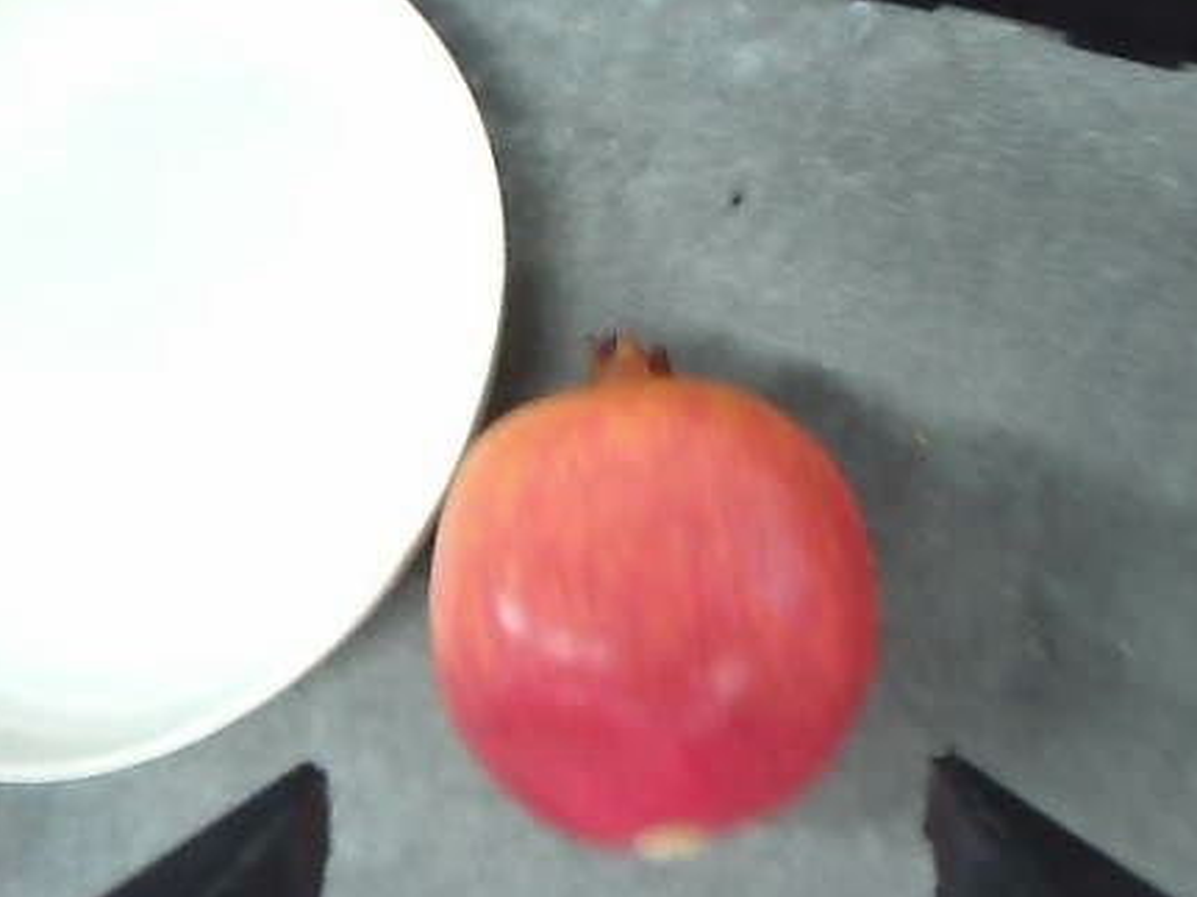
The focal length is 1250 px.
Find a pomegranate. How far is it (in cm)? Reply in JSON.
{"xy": [651, 604], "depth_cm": 18.5}
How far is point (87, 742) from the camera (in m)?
0.26
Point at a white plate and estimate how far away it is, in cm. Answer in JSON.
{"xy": [115, 304], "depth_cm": 30.8}
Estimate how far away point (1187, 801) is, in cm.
22.4
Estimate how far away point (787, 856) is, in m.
0.24
